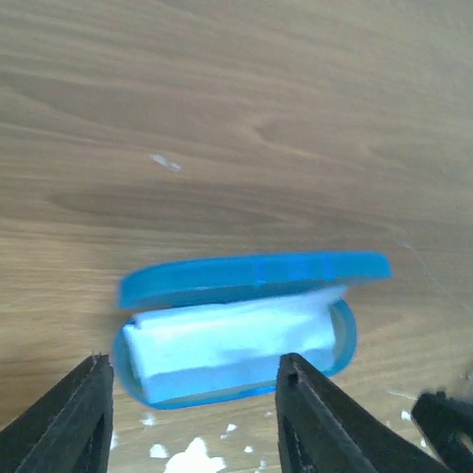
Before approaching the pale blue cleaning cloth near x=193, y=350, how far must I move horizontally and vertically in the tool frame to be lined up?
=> right by 0.1 centimetres; down by 9.0 centimetres
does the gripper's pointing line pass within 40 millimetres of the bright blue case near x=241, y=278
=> yes
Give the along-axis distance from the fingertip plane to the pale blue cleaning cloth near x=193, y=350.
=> 11.3 centimetres
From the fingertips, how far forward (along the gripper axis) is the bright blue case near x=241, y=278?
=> 8.0 centimetres
